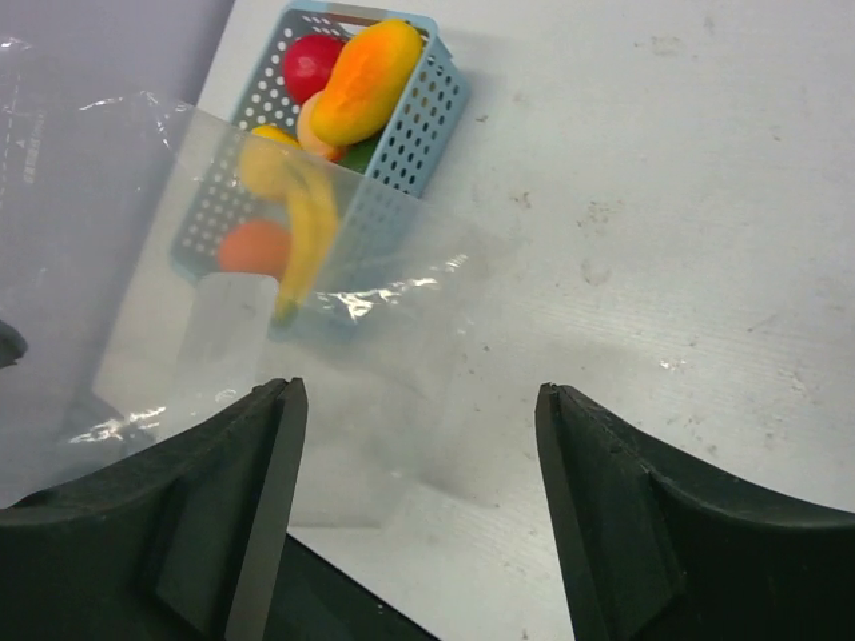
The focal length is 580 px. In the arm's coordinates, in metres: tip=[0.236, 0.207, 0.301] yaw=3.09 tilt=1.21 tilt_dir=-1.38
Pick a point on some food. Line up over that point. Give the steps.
Food: at (381, 56)
Going straight down, the gripper lands at: (655, 443)
Gap right in the image ≈ -0.158 m
Gap up in the image ≈ 0.300 m
Image right, in the arm's axes = (cos(yaw), sin(yaw)) = (cos(3.09), sin(3.09)) = (-0.999, 0.052)
Image up, in the arm's axes = (-sin(yaw), cos(yaw)) = (-0.052, -0.999)
Move = gap right × image right + gap up × image up = -0.158 × (-0.999, 0.052) + 0.300 × (-0.052, -0.999) = (0.142, -0.308) m
Target = tip + move = (0.236, 0.207) + (0.142, -0.308) = (0.378, -0.101) m
Length of the move = √(0.142² + (-0.308)²) = 0.339 m
Already lined up (within 0.02 m)? 0.339 ≥ 0.02, so no
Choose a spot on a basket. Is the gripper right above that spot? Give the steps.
Basket: at (432, 103)
Going straight down, the gripper lands at: (655, 443)
Gap right in the image ≈ -0.147 m
Gap up in the image ≈ 0.290 m
Image right, in the arm's axes = (cos(yaw), sin(yaw)) = (cos(3.09), sin(3.09)) = (-0.999, 0.052)
Image up, in the arm's axes = (-sin(yaw), cos(yaw)) = (-0.052, -0.999)
Move = gap right × image right + gap up × image up = -0.147 × (-0.999, 0.052) + 0.290 × (-0.052, -0.999) = (0.132, -0.297) m
Target = tip + move = (0.236, 0.207) + (0.132, -0.297) = (0.368, -0.090) m
Length of the move = √(0.132² + (-0.297)²) = 0.325 m
Lined up (within 0.02 m)? 0.325 ≥ 0.02, so no
